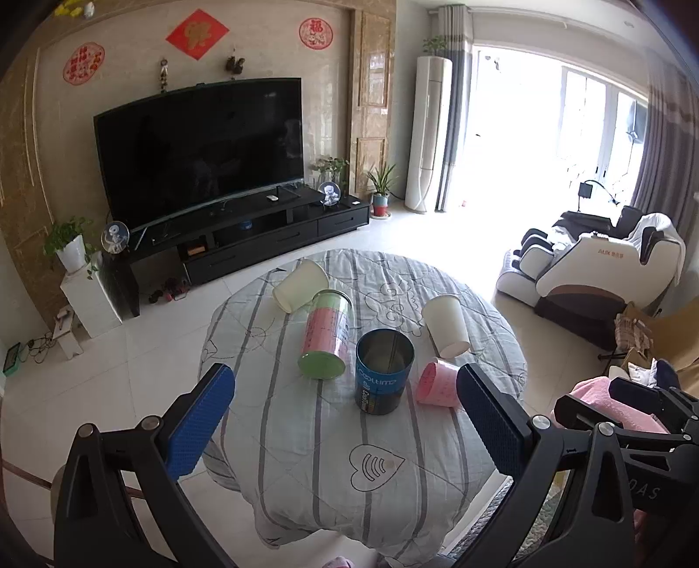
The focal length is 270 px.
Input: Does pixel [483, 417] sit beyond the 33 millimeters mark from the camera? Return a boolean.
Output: true
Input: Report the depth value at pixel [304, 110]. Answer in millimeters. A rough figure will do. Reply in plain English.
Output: Pixel [304, 110] sits about 1812 millimeters away.
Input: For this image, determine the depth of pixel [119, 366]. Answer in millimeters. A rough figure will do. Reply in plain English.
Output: 1080 millimeters from the camera.
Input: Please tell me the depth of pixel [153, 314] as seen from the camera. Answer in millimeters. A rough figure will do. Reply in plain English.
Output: Pixel [153, 314] sits about 1421 millimeters away.
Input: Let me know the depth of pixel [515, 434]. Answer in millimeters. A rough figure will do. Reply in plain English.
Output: It's about 61 millimeters away.
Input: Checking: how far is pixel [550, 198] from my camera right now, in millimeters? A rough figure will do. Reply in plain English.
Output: About 2112 millimeters.
